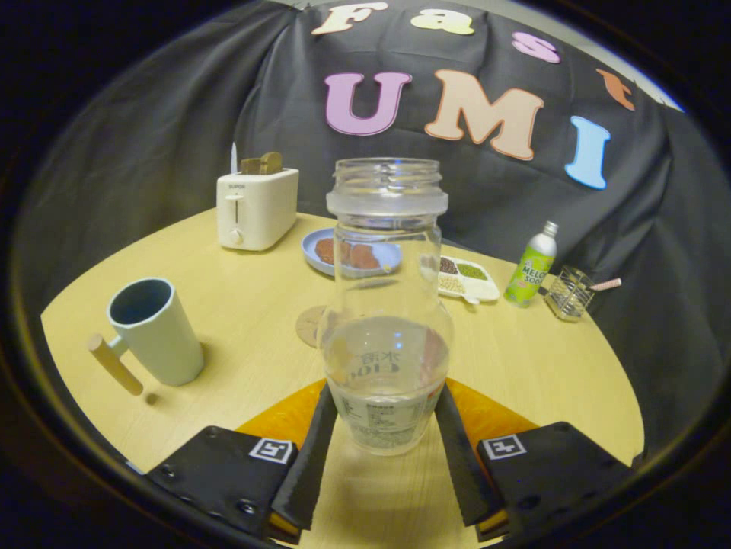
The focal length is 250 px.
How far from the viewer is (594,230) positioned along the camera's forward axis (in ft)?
1.72

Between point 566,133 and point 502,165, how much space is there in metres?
0.28

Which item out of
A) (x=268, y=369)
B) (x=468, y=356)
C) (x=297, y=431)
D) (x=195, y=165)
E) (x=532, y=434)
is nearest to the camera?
(x=532, y=434)

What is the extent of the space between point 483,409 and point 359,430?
69 mm

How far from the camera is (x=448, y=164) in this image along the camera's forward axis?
0.65 metres

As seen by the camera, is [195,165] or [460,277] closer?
[460,277]

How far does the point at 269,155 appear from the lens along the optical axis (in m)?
0.46

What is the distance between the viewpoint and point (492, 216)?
680 millimetres

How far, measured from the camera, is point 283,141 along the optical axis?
2.552ft

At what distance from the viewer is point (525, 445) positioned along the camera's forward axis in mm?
52

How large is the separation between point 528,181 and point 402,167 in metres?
0.74

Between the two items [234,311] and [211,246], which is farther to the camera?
[211,246]

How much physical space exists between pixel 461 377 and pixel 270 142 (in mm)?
1033

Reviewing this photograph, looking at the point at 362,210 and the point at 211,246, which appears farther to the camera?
the point at 211,246

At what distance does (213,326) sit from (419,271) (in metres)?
0.31

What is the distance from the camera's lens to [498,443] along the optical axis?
2.31 inches

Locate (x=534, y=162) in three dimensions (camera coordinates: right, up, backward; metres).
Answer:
(0.487, 0.395, -0.542)

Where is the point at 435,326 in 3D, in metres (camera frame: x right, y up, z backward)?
(0.028, -0.024, -0.095)

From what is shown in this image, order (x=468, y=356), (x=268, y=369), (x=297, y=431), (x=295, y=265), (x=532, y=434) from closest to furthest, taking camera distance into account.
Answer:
(x=532, y=434)
(x=297, y=431)
(x=268, y=369)
(x=468, y=356)
(x=295, y=265)

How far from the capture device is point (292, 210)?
1.897 ft

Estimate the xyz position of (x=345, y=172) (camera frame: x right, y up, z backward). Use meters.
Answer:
(-0.008, 0.040, -0.079)

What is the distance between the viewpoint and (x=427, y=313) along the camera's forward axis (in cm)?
9.3

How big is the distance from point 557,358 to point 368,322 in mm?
390
